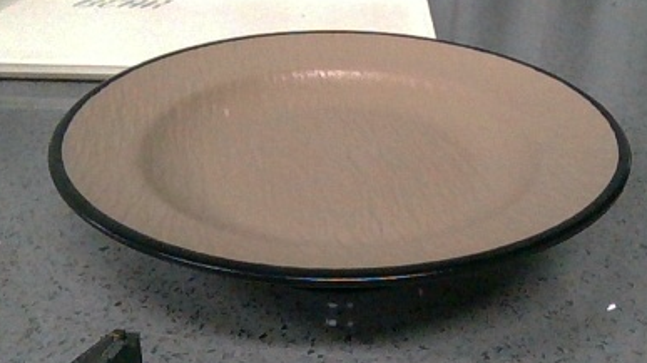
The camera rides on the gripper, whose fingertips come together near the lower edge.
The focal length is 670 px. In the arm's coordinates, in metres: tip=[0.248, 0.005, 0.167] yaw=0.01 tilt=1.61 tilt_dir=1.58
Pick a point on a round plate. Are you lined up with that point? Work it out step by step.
Round plate: pixel (343, 144)
Where the gripper would land if lowered vertically: below the image
Gap right in the image ≈ -0.010 m
Gap up in the image ≈ 0.209 m
Image right, in the arm's axes = (cos(yaw), sin(yaw)) = (cos(0.01), sin(0.01)) = (1.000, 0.010)
Image up, in the arm's axes = (-sin(yaw), cos(yaw)) = (-0.010, 1.000)
Move = gap right * image right + gap up * image up = -0.010 * (1.000, 0.010) + 0.209 * (-0.010, 1.000) = (-0.012, 0.209) m
Target = tip + move = (0.248, 0.005) + (-0.012, 0.209) = (0.236, 0.214) m
Length of the move = sqrt((-0.012)^2 + 0.209^2) = 0.209 m
Lined up (within 0.02 m)? 0.209 >= 0.02, so no
